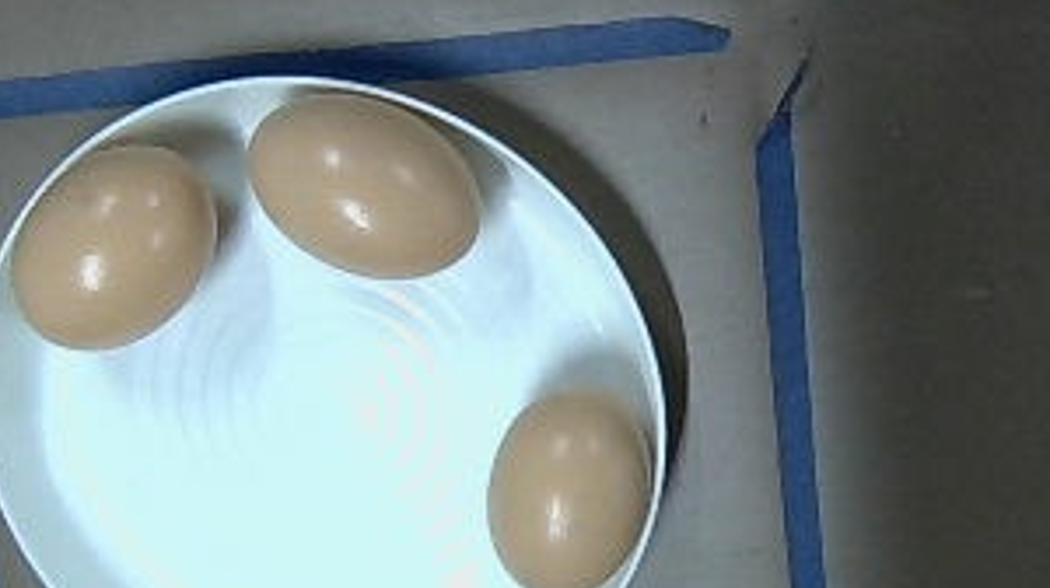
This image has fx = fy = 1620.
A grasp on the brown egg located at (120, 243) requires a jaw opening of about 55 millimeters.
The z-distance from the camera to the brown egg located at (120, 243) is 393 millimeters.
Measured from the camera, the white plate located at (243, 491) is 445 millimeters away.
